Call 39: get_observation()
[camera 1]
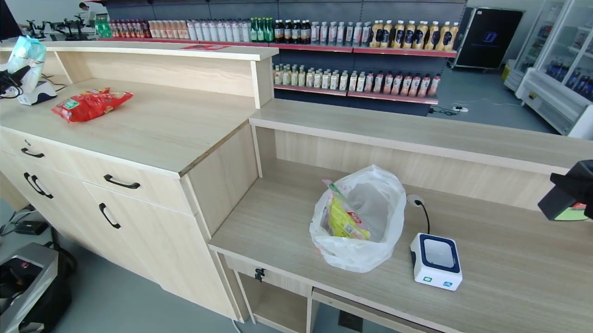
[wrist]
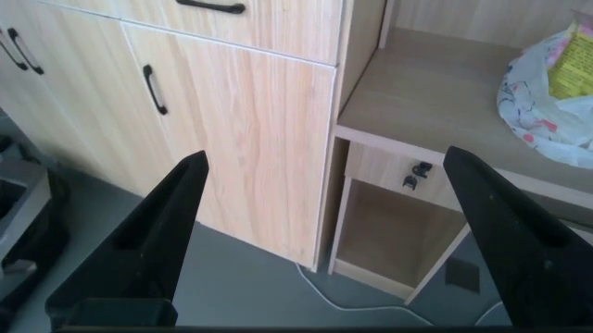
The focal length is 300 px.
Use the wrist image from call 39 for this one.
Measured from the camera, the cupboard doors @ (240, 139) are 25.9 inches away.
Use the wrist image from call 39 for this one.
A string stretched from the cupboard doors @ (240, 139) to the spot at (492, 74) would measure 21.7 inches.
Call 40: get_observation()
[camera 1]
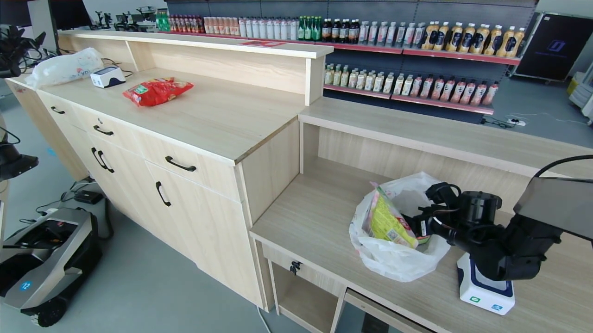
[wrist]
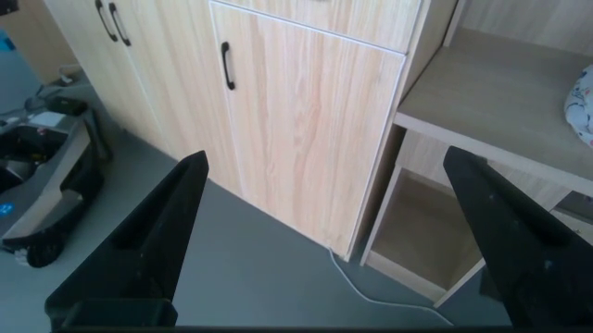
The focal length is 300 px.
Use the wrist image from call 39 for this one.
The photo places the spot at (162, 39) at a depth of 21.7 inches.
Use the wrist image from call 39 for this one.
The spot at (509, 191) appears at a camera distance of 3.8 inches.
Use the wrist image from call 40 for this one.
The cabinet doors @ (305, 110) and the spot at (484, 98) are 14.0 inches apart.
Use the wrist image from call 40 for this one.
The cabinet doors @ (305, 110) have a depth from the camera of 26.4 inches.
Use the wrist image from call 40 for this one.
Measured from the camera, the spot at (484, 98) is 23.3 inches away.
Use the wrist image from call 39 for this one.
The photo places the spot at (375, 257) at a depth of 37.1 inches.
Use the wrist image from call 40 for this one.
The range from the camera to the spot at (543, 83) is 24.4 inches.
